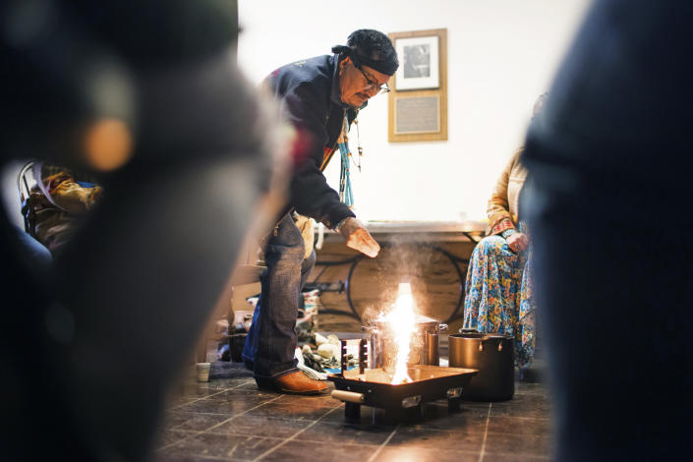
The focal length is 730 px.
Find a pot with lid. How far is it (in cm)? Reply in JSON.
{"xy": [417, 343], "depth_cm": 279.7}
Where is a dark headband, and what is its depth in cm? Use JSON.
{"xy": [367, 61], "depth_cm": 297.2}
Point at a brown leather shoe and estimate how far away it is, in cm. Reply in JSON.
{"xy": [292, 383], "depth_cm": 289.5}
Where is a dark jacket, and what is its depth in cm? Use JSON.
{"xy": [314, 132], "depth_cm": 289.7}
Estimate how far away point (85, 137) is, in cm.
131.1
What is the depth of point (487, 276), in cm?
330.5
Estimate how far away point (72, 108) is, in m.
1.303
